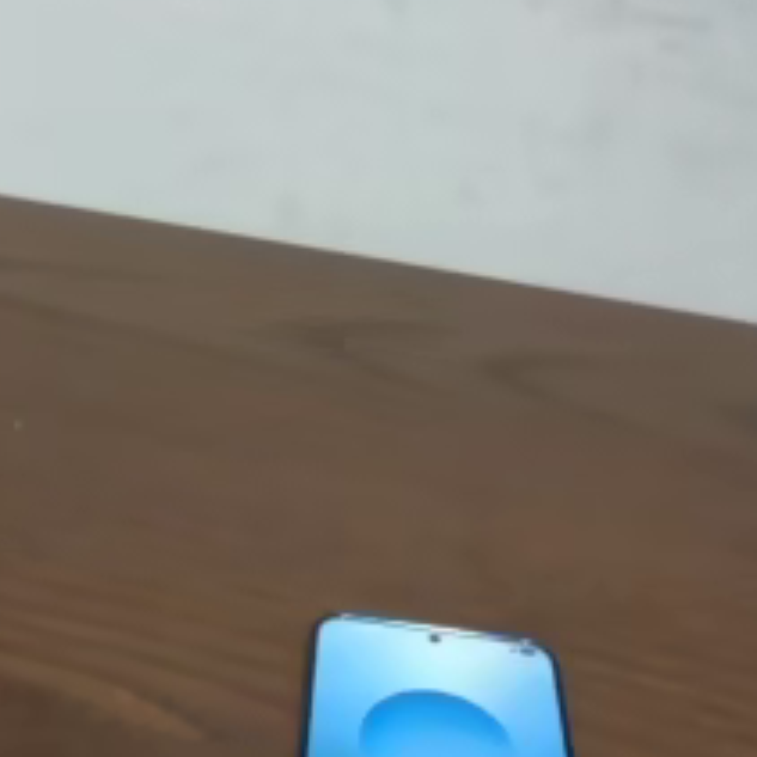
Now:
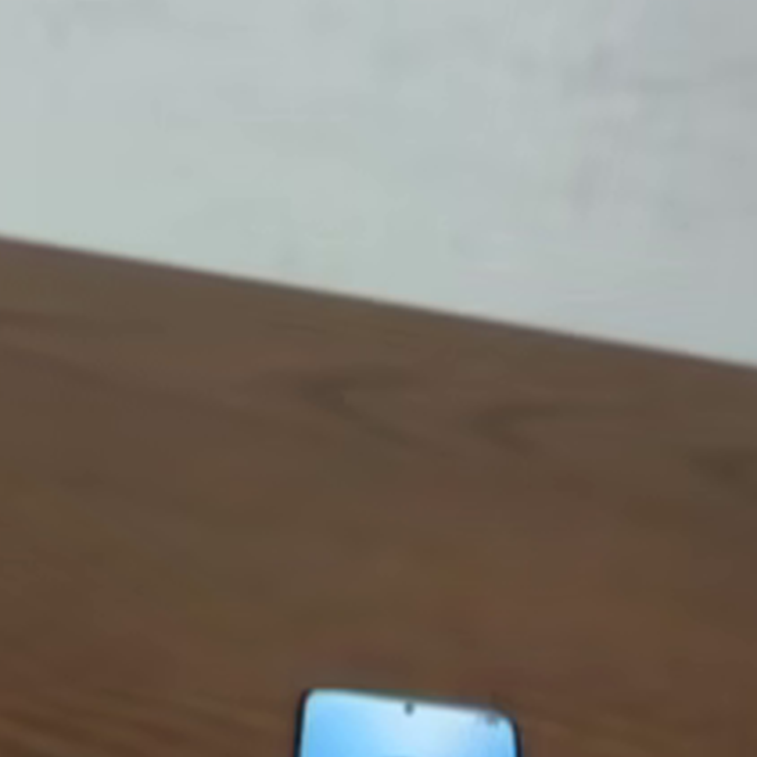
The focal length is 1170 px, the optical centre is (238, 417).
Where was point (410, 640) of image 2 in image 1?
[431, 574]
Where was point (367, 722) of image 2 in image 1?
[389, 651]
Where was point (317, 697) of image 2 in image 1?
[332, 625]
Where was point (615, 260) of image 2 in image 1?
[633, 214]
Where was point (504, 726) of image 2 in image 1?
[541, 656]
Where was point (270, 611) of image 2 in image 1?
[276, 544]
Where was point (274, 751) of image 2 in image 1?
[280, 681]
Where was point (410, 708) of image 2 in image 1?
[437, 636]
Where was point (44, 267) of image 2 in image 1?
[31, 222]
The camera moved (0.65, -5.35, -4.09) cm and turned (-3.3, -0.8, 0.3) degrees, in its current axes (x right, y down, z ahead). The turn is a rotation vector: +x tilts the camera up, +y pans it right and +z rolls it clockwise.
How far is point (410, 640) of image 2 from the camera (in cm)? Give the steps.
In image 1: (431, 574)
Lens distortion: small
Corrected for the turn = (431, 574) rotated by (3.3, 0.8, -0.3) degrees = (447, 505)
Shift in y = 505 - 640 = -135 px
Pixels from centre = 505 - 417 = 88 px
Depth = (focal length * move down - pixels from centre * move ahead) / shift = (1170 * (-5.35) - 88 * (-4.09)) / (-135) = (-6259.5 - (-359.92)) / (-135) = -5899.58 / (-135) = 43.7 cm
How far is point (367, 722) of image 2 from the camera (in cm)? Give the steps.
In image 1: (389, 651)
Lens distortion: small
Corrected for the turn = (389, 651) rotated by (3.3, 0.8, -0.3) degrees = (405, 581)
Shift in y = 581 - 722 = -141 px
Pixels from centre = 581 - 417 = 164 px
Depth = (focal length * move down - pixels from centre * move ahead) / shift = (1170 * (-5.35) - 164 * (-4.09)) / (-141) = (-6259.5 - (-670.76)) / (-141) = -5588.74 / (-141) = 39.6 cm
